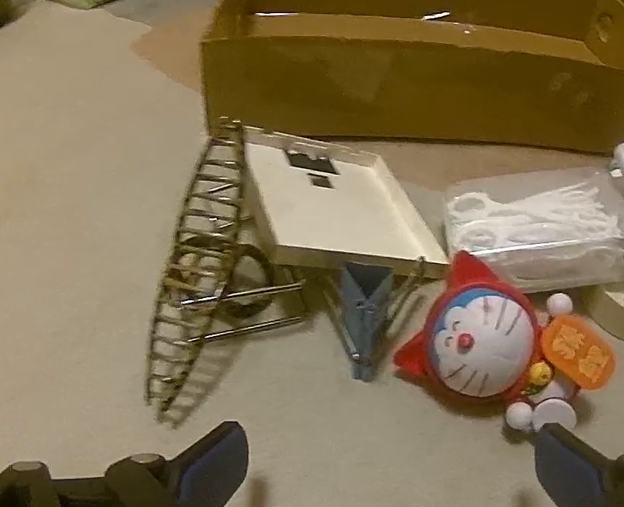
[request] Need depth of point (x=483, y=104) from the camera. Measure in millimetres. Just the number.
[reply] 295
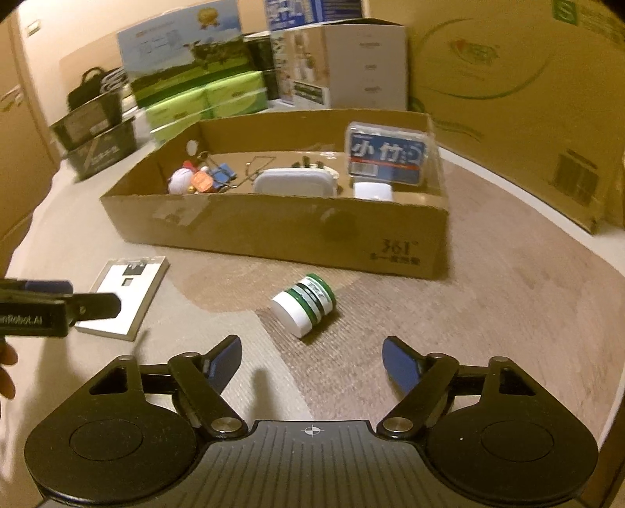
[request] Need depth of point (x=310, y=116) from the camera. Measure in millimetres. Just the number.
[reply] 337
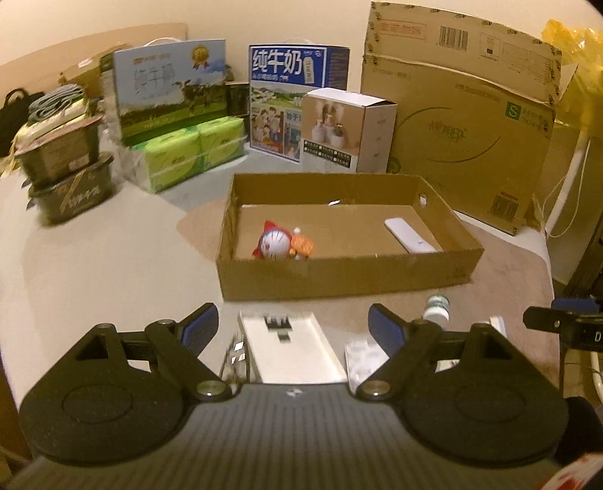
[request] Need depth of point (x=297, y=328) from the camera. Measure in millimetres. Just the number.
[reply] 275
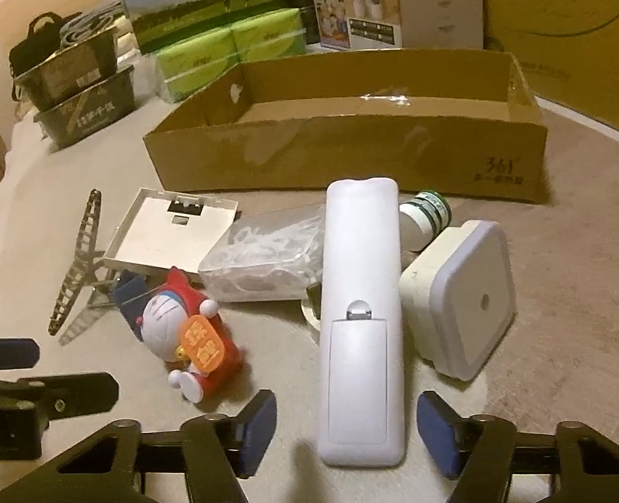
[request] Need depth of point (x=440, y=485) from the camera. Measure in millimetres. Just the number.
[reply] 146
